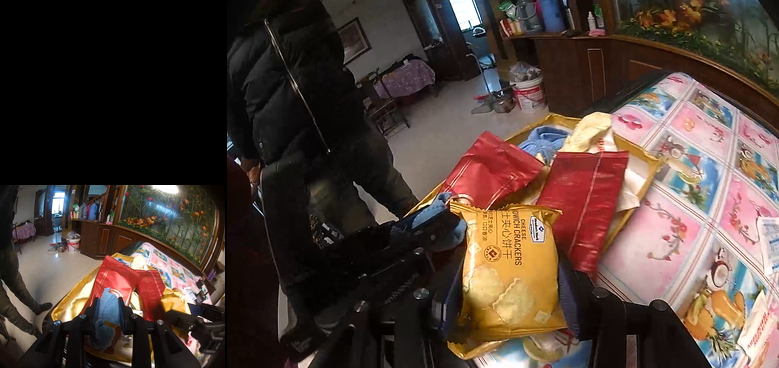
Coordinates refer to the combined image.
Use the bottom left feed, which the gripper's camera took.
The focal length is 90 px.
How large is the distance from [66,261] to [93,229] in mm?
791

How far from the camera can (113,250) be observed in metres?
1.586

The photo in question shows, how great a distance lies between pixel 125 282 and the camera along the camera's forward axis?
6.20 inches

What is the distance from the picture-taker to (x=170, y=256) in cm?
60.9

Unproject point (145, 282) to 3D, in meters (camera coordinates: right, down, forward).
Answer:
(0.088, 0.013, 0.192)

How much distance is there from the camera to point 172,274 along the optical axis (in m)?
0.381

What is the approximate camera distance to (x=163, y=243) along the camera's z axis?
3.599ft

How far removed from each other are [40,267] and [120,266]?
1725 mm

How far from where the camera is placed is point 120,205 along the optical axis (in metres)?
1.069

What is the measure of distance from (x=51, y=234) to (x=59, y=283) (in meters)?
2.839

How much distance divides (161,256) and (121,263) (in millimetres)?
528

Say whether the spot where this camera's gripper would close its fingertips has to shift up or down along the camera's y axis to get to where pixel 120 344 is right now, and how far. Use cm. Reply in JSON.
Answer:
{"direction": "down", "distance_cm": 7.4}

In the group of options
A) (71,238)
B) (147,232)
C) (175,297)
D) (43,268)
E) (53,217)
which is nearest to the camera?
(175,297)

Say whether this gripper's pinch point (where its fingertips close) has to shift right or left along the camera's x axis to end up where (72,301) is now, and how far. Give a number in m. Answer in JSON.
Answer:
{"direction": "left", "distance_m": 0.056}

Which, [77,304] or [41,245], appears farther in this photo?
[41,245]

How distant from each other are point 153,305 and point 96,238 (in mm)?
1502

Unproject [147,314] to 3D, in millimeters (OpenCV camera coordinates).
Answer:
(73, 69, 137)

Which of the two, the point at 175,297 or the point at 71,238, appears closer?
the point at 175,297

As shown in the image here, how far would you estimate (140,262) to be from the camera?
0.257 metres

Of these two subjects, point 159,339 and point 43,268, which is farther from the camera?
point 43,268

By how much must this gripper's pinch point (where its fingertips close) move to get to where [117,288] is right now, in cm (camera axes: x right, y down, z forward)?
(1.6, -1.6, 1.7)

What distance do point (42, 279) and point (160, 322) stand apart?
5.017 ft

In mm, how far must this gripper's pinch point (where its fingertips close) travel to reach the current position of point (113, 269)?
64

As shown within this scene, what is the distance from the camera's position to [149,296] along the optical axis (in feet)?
0.541

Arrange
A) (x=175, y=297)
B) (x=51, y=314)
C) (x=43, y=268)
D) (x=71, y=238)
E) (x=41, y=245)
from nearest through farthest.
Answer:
(x=175, y=297) < (x=51, y=314) < (x=43, y=268) < (x=71, y=238) < (x=41, y=245)

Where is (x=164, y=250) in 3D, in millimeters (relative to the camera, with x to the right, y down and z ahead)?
(898, -431, 1110)

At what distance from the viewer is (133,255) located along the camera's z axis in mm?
411
